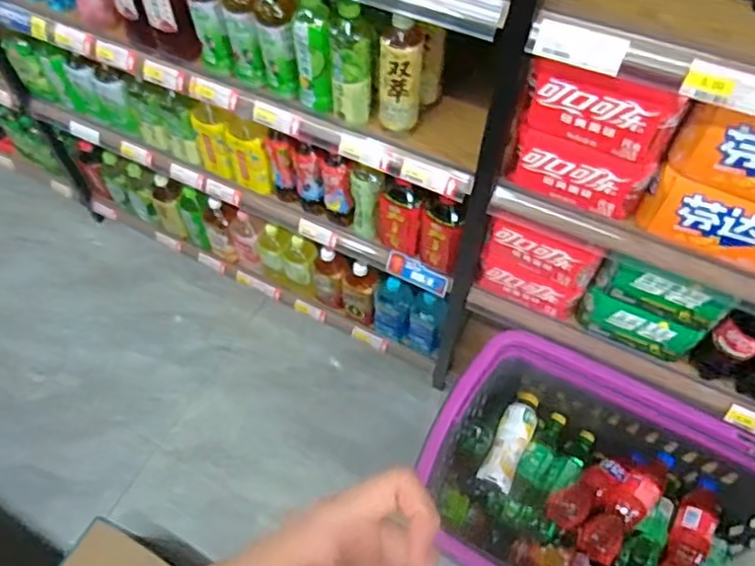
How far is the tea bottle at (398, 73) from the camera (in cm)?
91.6
